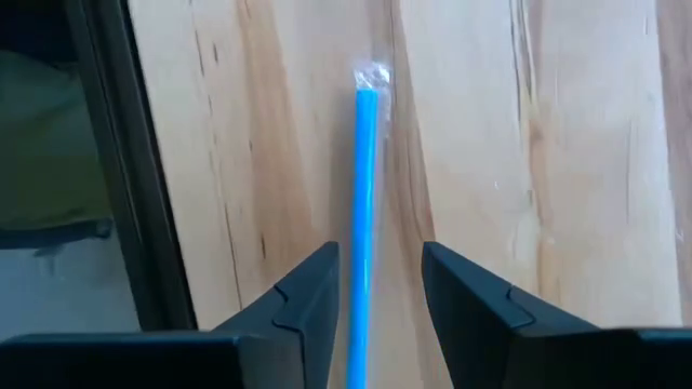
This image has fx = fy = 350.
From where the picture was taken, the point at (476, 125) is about 123 mm away.
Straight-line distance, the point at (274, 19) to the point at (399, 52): 45 mm.
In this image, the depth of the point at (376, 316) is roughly 129 mm.
